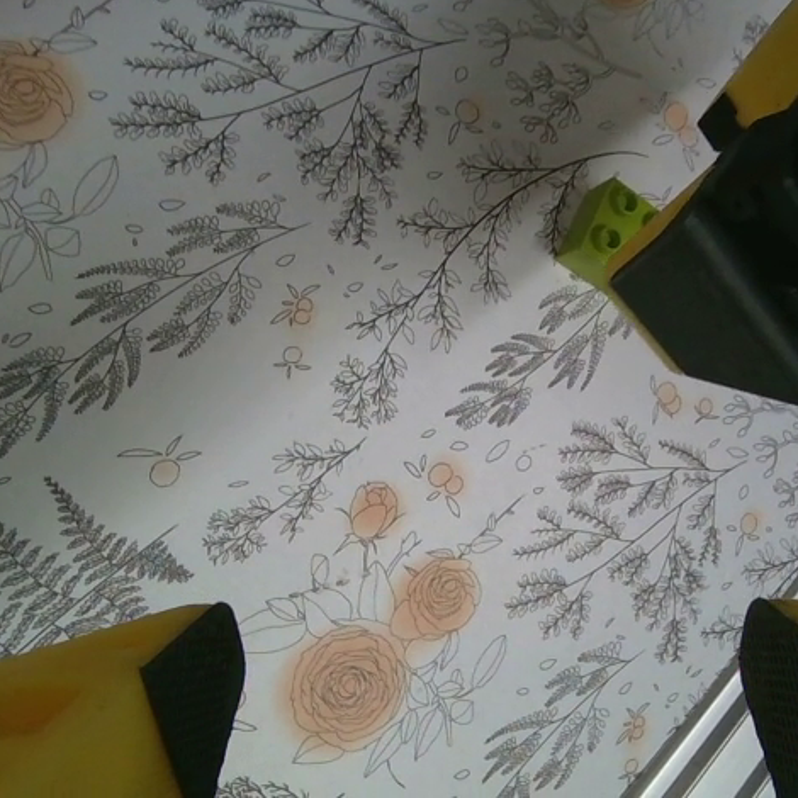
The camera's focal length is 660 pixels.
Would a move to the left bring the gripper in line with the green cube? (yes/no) no
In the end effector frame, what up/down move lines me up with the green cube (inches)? 1.0 inches up
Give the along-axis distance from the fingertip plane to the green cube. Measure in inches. approx. 6.8 inches
